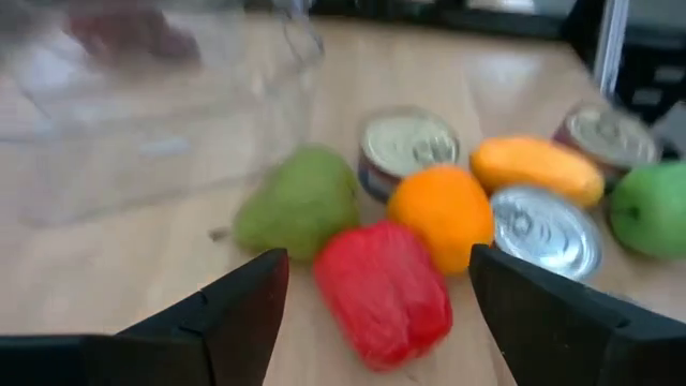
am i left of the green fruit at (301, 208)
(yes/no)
no
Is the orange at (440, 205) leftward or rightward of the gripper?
right
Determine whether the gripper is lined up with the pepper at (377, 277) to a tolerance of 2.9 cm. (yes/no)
no
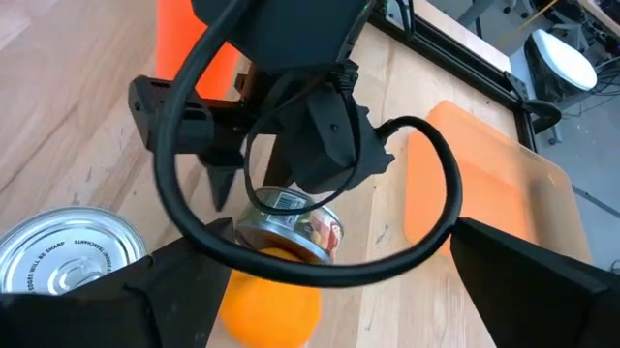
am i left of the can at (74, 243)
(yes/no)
no
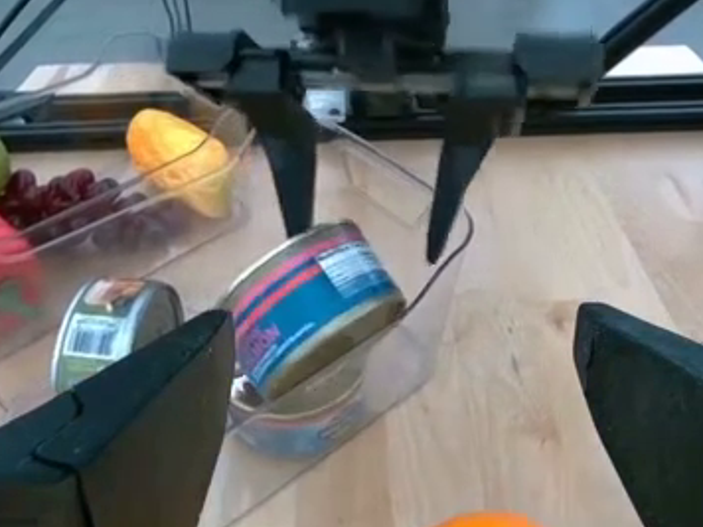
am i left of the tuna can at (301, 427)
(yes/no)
no
